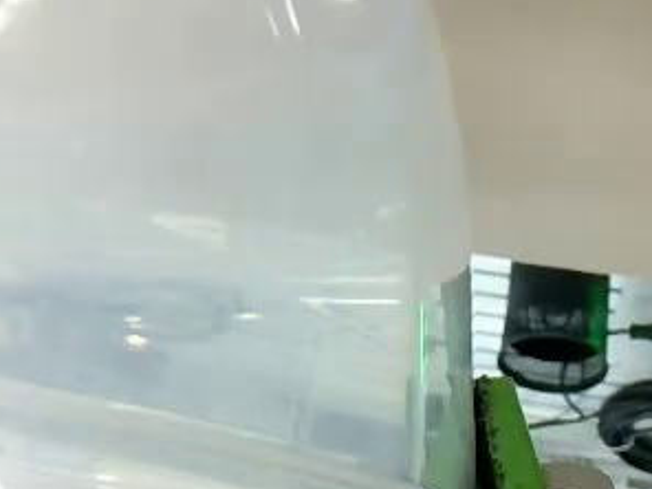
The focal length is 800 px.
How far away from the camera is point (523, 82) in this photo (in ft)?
0.983

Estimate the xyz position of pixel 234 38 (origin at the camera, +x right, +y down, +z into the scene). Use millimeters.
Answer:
(-31, -66, 252)

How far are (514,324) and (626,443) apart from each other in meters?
0.309

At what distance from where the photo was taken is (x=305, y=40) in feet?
0.826

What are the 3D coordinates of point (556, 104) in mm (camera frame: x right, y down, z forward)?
(90, -56, 304)

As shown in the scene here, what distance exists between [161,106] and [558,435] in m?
0.685

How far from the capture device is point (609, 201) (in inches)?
13.27

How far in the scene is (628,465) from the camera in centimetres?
79.4

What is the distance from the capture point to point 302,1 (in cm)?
25.1

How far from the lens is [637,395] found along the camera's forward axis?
0.711m

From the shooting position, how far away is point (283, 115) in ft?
0.832

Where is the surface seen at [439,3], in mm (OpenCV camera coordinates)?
(40, -88, 281)

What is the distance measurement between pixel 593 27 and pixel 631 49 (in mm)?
17

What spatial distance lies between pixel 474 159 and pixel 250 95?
0.123 meters

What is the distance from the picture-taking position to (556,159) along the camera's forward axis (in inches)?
12.86

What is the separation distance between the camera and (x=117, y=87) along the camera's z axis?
25.7 centimetres
